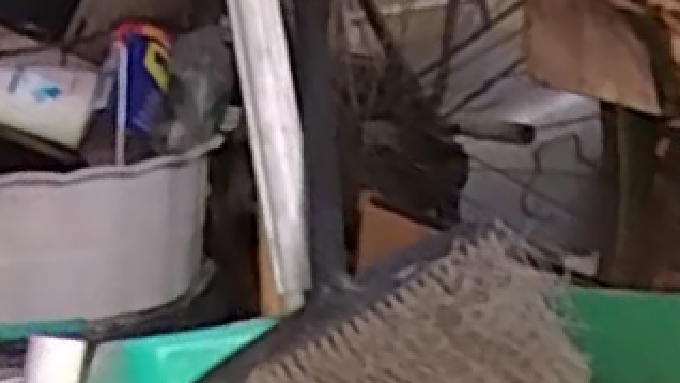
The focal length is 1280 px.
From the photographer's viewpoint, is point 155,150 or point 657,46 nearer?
point 657,46

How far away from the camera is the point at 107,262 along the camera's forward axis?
3.867ft

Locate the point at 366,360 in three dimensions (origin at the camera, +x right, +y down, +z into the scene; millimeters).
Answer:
(15, 95, 718)

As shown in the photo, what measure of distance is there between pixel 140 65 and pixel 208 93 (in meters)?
0.085

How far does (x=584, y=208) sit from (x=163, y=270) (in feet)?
1.323

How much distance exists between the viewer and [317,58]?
0.903 metres

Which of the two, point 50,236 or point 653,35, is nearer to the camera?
point 653,35

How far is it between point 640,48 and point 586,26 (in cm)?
3.9

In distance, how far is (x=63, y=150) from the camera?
3.969 ft

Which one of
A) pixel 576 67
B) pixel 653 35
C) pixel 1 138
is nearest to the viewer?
pixel 653 35

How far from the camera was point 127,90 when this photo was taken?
1.198 meters

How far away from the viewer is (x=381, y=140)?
1224 mm

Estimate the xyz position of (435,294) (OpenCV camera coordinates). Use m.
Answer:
(0.054, 0.059, 0.726)

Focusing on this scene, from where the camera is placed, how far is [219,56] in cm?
127.1

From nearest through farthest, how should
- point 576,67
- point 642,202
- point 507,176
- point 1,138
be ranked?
point 576,67 → point 642,202 → point 507,176 → point 1,138

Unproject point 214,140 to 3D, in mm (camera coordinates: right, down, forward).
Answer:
(-125, -51, 1298)

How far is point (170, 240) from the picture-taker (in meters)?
1.228

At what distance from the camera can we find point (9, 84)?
1248 mm

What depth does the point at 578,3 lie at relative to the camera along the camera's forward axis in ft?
2.181

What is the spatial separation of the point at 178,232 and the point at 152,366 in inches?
18.83

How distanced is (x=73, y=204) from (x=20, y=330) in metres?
0.120

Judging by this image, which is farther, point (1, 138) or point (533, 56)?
point (1, 138)

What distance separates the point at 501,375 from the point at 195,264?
63.1 cm
